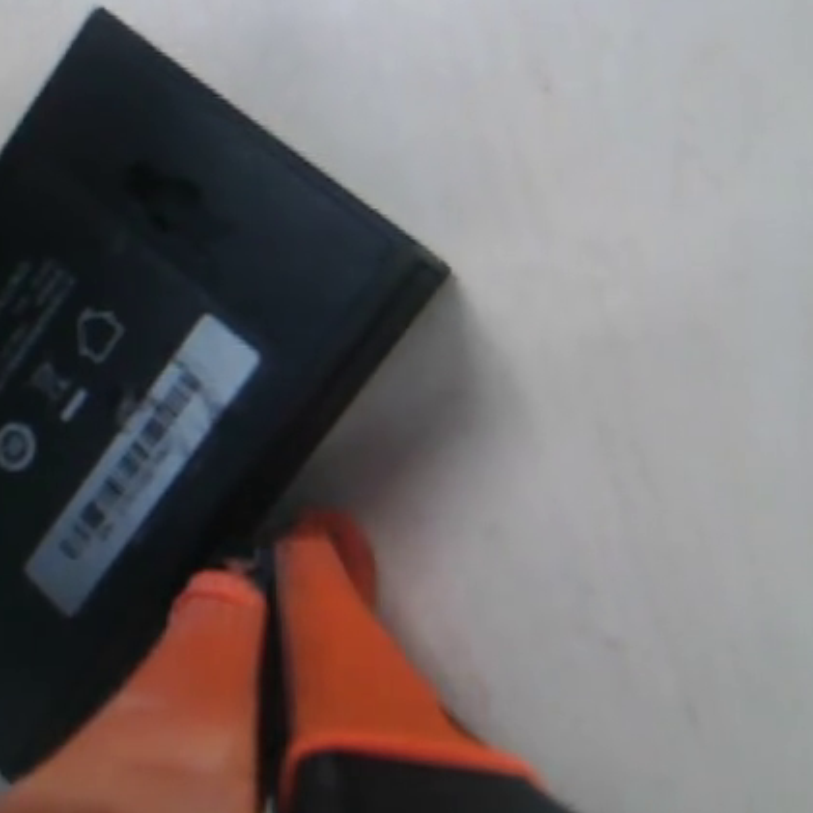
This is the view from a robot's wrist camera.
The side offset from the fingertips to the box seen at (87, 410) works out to 22 mm to the left.
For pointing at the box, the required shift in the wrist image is up.
